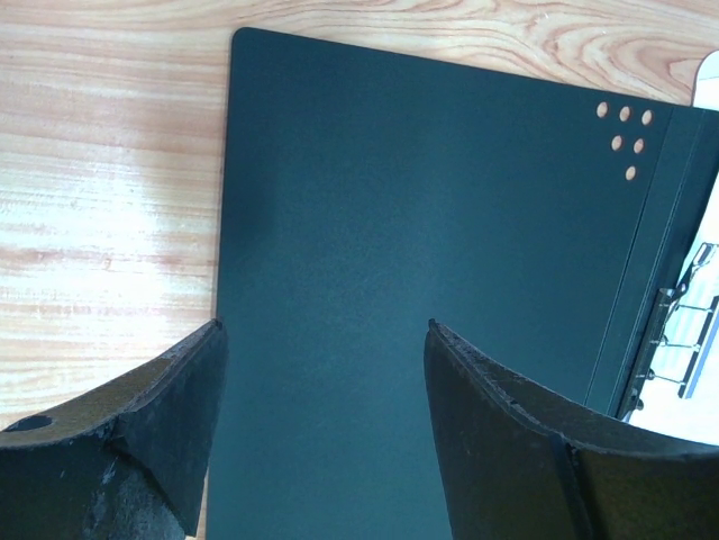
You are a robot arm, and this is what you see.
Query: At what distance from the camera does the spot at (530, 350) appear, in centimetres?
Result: ~29.3 cm
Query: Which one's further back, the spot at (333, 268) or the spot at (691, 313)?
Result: the spot at (691, 313)
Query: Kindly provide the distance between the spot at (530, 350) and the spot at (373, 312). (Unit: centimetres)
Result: ~10.5 cm
